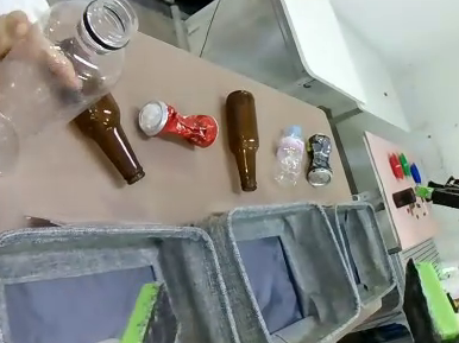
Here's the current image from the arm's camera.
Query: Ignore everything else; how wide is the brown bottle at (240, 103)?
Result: about 5.2 centimetres
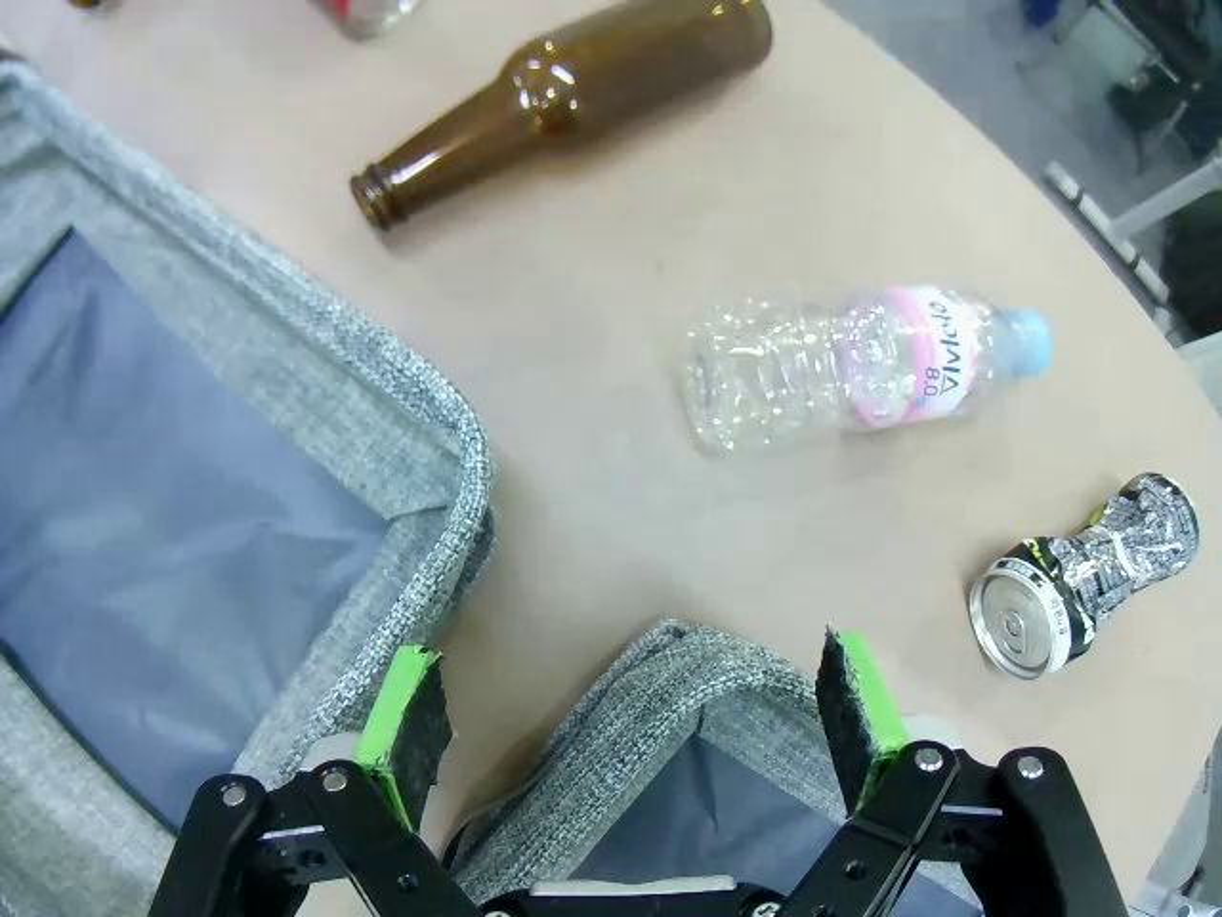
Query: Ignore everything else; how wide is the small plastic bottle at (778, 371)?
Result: about 5.3 centimetres
